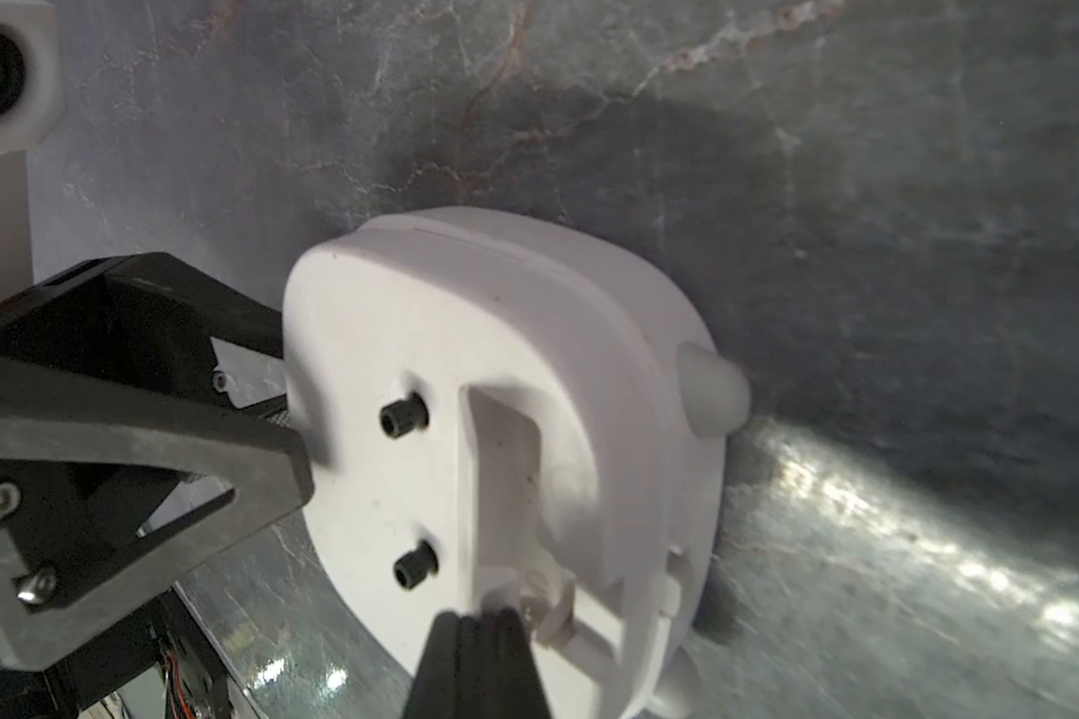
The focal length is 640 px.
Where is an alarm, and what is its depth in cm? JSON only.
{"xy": [497, 370], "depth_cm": 10.2}
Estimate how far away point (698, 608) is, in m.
0.129
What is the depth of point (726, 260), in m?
0.109
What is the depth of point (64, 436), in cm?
12.4
